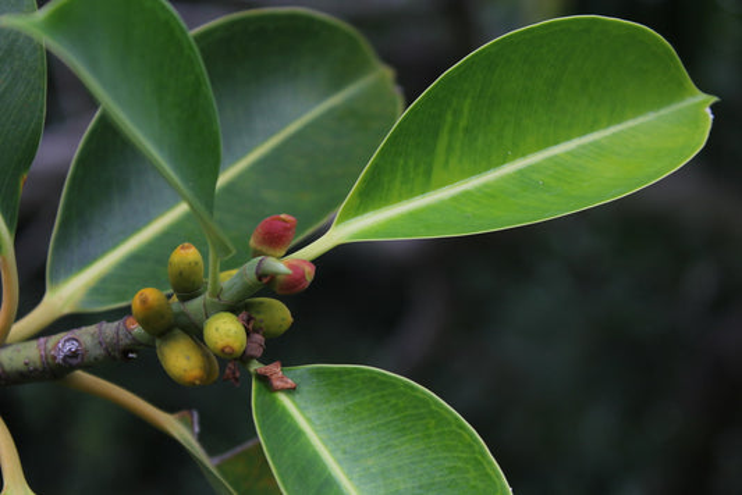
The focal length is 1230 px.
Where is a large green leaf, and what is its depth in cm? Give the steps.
Pixel: (529, 134)
Edge pixels: (306, 253), (685, 72)
Size in the image = √((685 - 306)² + (253 - 72)²) = 420 px
Actual size ≈ 9.4 cm
Distance = focal length · actual size / size in the image = 1230 · 9.4 / 420 = 27.5 cm
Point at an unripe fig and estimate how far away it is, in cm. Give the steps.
Pixel: (187, 359)
Edge pixels: (158, 338), (213, 381)
Size in the image = √((213 - 158)² + (381 - 338)²) = 70 px
Actual size ≈ 1.5 cm
Distance = focal length · actual size / size in the image = 1230 · 1.5 / 70 = 26.4 cm
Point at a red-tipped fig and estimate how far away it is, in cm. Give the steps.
Pixel: (273, 235)
Edge pixels: (252, 255), (295, 218)
Size in the image = √((295 - 252)² + (255 - 218)²) = 57 px
Actual size ≈ 1.2 cm
Distance = focal length · actual size / size in the image = 1230 · 1.2 / 57 = 25.9 cm
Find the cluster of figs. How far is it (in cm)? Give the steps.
Pixel: (222, 323)
Edge pixels: (158, 352), (295, 227)
Size in the image = √((295 - 158)² + (352 - 227)²) = 185 px
Actual size ≈ 3.9 cm
Distance = focal length · actual size / size in the image = 1230 · 3.9 / 185 = 25.9 cm
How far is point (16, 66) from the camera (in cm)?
28.5
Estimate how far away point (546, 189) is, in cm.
27.1
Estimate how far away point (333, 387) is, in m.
0.264
